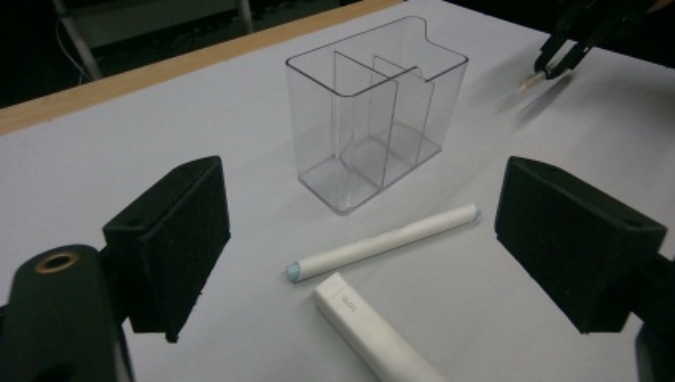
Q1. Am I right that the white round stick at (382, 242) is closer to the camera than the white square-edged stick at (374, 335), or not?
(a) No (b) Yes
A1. a

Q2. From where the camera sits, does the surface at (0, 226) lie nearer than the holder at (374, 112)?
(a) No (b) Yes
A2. a

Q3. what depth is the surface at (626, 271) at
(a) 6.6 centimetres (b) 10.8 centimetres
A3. a

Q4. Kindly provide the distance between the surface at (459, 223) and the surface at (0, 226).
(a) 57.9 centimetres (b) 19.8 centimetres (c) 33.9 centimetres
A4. c

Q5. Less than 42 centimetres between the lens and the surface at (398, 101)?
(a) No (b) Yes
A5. b

